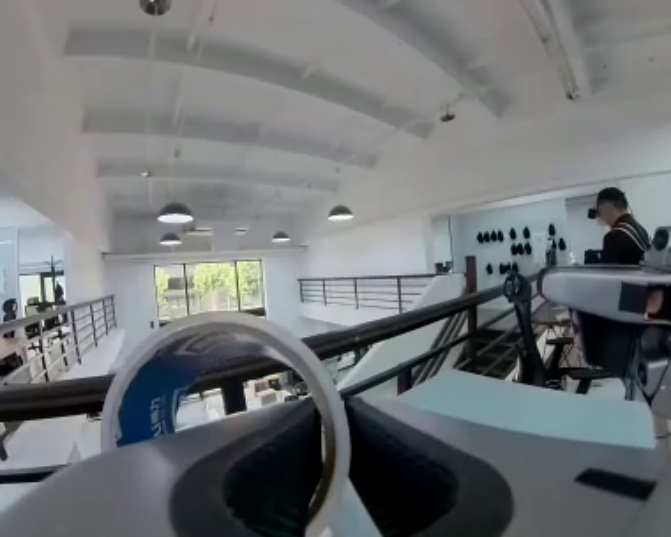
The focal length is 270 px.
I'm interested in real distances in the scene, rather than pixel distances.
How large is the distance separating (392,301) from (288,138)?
4.12 metres

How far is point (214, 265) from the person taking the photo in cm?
668.4

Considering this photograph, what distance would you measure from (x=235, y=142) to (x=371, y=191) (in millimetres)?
3175

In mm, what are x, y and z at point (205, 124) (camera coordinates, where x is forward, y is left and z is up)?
(3723, 2070, 2322)

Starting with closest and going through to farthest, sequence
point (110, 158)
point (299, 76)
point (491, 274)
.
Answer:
1. point (299, 76)
2. point (110, 158)
3. point (491, 274)

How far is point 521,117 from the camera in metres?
3.64

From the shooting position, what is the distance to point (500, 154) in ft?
13.33

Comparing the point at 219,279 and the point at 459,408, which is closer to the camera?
the point at 459,408

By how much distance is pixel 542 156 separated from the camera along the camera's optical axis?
11.780 ft

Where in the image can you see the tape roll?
(203, 384)

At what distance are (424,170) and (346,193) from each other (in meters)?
2.05

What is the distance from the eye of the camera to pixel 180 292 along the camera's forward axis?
634.0 cm

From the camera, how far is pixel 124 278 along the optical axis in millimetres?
5573

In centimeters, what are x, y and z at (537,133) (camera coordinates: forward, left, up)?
(357.6, -338.2, 226.6)

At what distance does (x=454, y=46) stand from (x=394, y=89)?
1086mm

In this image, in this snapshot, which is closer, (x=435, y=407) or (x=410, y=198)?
(x=435, y=407)

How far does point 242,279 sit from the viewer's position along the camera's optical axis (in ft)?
23.12

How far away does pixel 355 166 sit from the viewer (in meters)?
5.63
